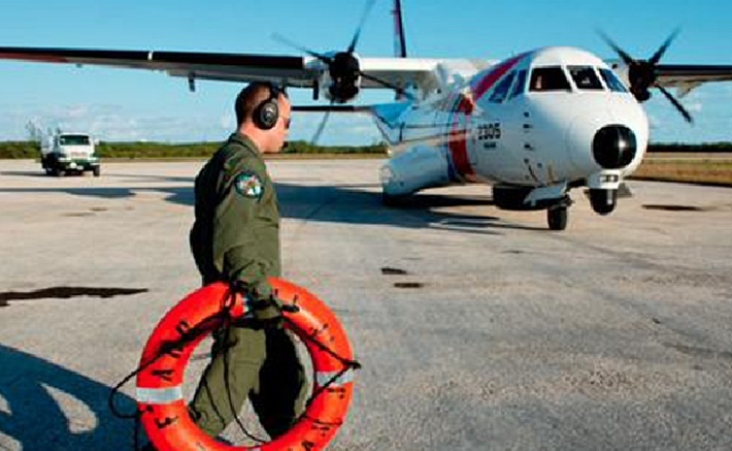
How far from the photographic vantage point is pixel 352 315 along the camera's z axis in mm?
7074

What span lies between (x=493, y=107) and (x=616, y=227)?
3314mm

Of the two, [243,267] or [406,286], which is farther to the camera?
[406,286]

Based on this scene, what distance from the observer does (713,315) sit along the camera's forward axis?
694 cm

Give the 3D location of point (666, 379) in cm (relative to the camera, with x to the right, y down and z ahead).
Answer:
(204, 104, 506)

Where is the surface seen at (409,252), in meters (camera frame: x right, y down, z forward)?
(0.65, 0.40, 11.24)

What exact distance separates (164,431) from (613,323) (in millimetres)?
4595

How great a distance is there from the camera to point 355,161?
67.7 meters

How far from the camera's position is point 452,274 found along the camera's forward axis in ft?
30.3

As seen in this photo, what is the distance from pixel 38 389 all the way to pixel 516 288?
4.97 metres

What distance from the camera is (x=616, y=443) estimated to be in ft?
13.0

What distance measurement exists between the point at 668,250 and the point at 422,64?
9522 millimetres

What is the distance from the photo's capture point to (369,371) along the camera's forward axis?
5.35m

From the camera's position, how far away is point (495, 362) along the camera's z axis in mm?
5508

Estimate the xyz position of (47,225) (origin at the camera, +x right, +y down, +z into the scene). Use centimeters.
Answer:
(-632, 0, 1561)

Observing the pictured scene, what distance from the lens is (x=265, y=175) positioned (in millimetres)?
3468

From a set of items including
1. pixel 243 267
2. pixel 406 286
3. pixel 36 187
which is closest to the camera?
pixel 243 267

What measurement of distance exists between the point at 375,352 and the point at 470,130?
955cm

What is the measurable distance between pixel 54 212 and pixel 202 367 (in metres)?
14.9

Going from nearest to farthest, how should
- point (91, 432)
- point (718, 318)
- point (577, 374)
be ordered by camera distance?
point (91, 432), point (577, 374), point (718, 318)

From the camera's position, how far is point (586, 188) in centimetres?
1242

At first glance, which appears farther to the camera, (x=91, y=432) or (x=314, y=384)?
(x=91, y=432)

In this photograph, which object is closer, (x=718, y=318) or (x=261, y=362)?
(x=261, y=362)
